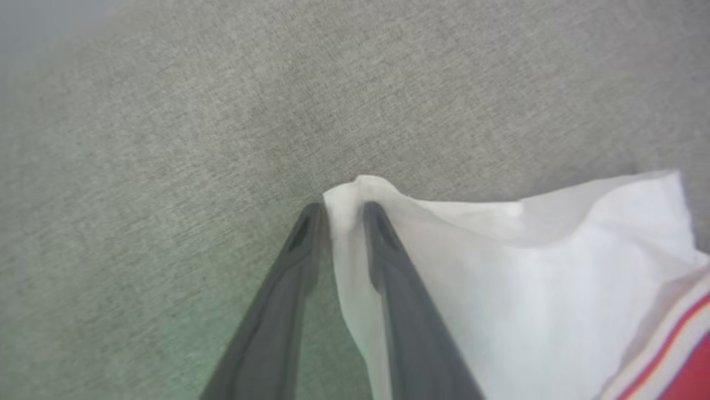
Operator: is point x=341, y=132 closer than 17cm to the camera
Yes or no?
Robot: yes
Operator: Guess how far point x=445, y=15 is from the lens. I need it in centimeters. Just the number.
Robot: 11.1
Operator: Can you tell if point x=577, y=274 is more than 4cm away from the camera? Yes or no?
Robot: yes
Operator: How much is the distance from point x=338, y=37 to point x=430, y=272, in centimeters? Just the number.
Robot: 9.7
